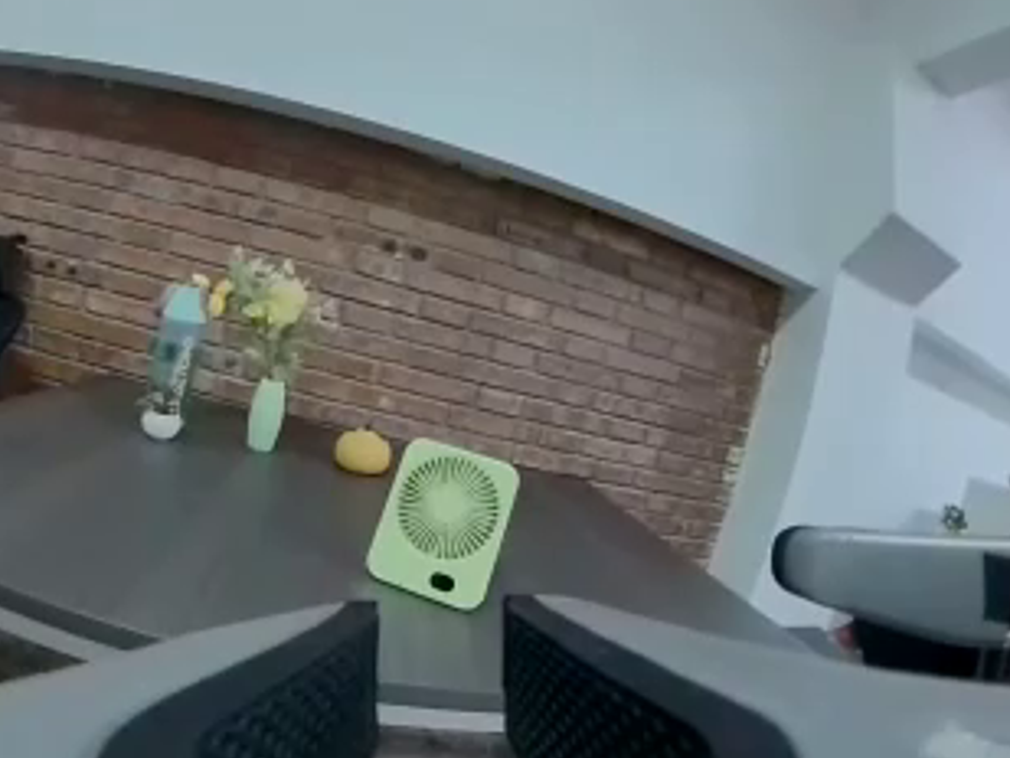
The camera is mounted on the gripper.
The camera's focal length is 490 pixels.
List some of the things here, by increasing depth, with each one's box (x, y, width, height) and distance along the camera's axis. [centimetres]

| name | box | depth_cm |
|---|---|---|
| green square fan | [366, 438, 154, 173] | 53.4 |
| blue plastic bottle | [150, 284, 59, 134] | 79.7 |
| light green vase | [248, 376, 40, 78] | 83.4 |
| white flower bouquet | [193, 248, 144, 134] | 83.6 |
| yellow pumpkin | [333, 428, 59, 49] | 86.6 |

